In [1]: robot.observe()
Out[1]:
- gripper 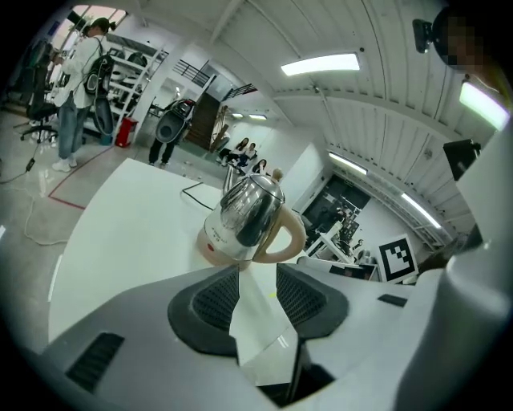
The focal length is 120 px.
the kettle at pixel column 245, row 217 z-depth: 0.23 metres
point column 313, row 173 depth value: 4.00 metres
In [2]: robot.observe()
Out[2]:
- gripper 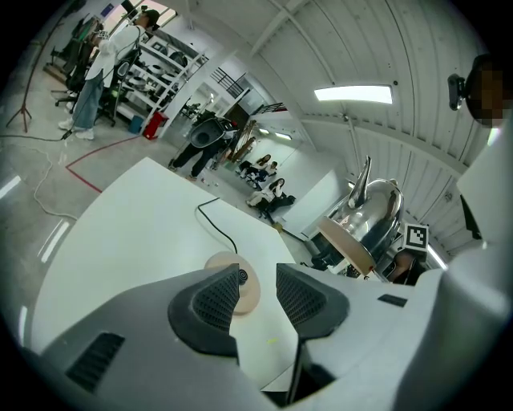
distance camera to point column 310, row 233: 4.75 metres
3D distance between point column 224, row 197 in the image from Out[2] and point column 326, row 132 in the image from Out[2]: 3.15 metres
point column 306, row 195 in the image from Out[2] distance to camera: 3.31 metres
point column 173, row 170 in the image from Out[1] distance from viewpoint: 2.08 metres
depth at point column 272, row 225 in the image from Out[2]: 3.52 metres
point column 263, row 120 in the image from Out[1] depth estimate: 4.67 metres
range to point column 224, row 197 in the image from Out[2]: 2.48 metres
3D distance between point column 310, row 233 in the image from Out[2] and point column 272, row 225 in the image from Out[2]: 2.22 metres
